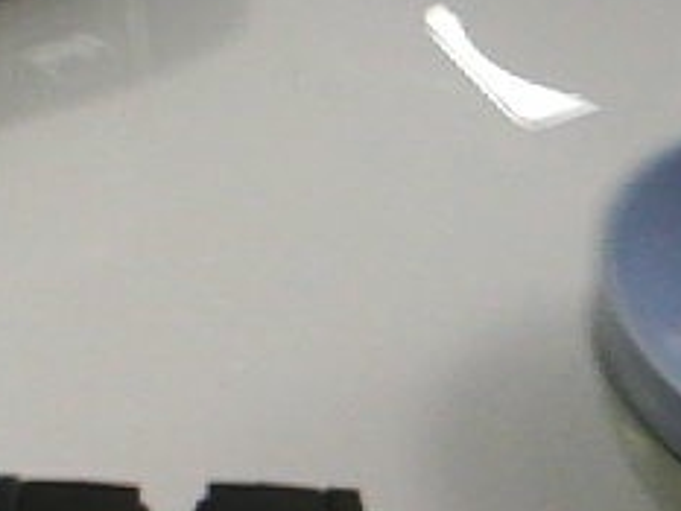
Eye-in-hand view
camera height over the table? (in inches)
~13.4 in.

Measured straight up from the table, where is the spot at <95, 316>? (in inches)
~0.0 in.

